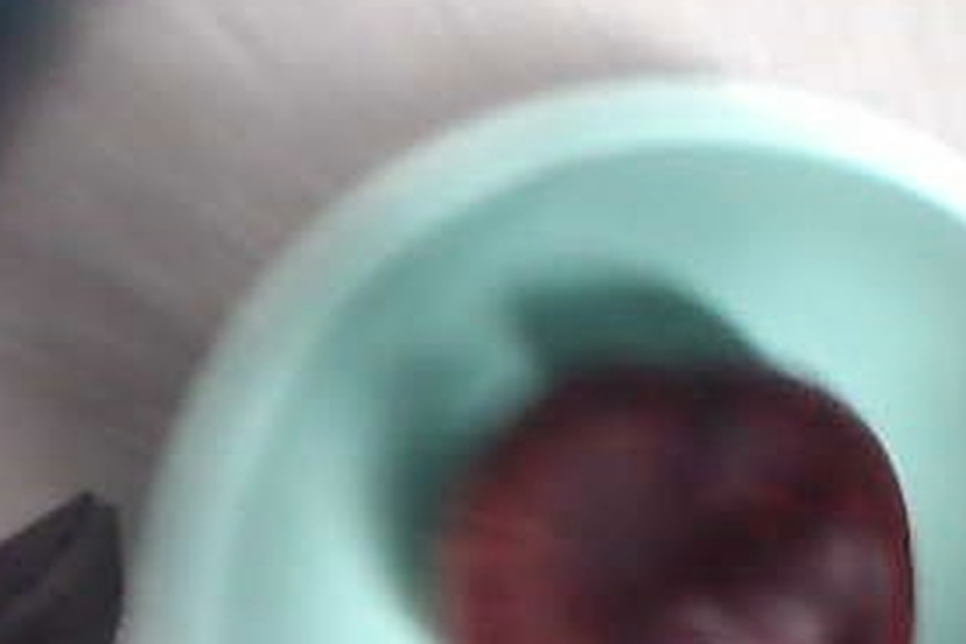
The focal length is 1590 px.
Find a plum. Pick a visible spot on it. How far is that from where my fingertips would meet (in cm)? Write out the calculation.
Where the fingertips would meet: at (620, 531), depth ≈ 12.3 cm
Plum: at (677, 600), depth ≈ 17.8 cm
Forward = object depth − fingertip depth = 17.8 − 12.3 = 5.5 cm
Right of the fingertips ≈ 0.7 cm
Down from the fingertips ≈ 2.1 cm
Straight-line distance = √(forward² + right² + down²) = √(5.5² + 0.7² + 2.1²) = 5.9 cm
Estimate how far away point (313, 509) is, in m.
0.22
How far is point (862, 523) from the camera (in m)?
0.19
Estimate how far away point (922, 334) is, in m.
0.22
